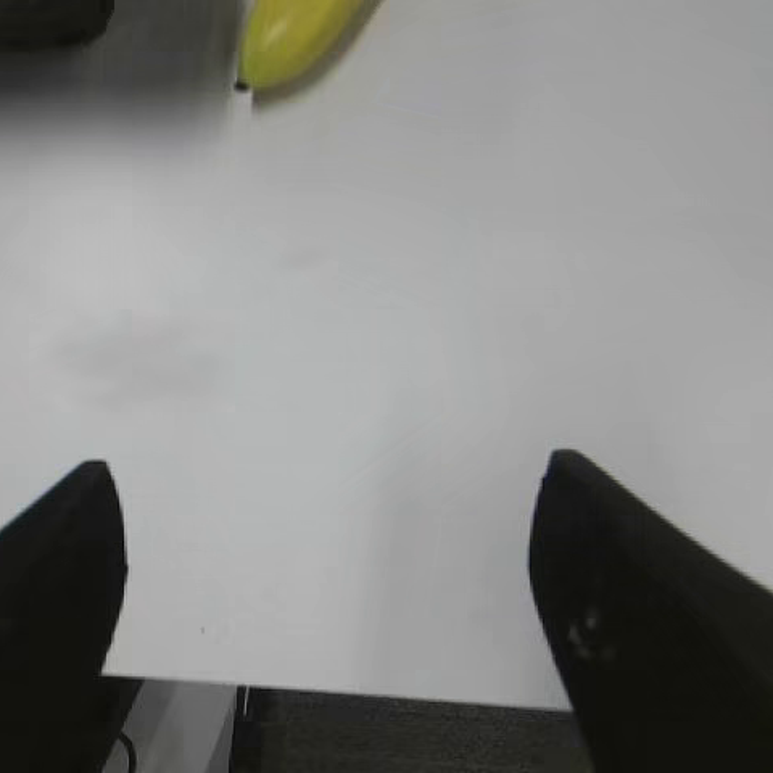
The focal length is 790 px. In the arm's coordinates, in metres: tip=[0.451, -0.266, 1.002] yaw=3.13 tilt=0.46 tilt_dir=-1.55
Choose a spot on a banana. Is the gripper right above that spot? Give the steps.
Banana: pixel (290, 33)
Going straight down, the gripper lands at: (332, 435)
Offset right in the picture ≈ -0.016 m
Offset up in the picture ≈ 0.159 m
Picture right, in the arm's axes = (cos(yaw), sin(yaw)) = (cos(3.13), sin(3.13)) = (-1.000, 0.012)
Picture up, in the arm's axes = (-sin(yaw), cos(yaw)) = (-0.012, -1.000)
Move = offset right × picture right + offset up × picture up = -0.016 × (-1.000, 0.012) + 0.159 × (-0.012, -1.000) = (0.014, -0.159) m
Goal = tip + move = (0.451, -0.266) + (0.014, -0.159) = (0.465, -0.425) m
Distance to move = √(0.014² + (-0.159)²) = 0.160 m
Lined up (within 0.02 m)? 0.160 ≥ 0.02, so no
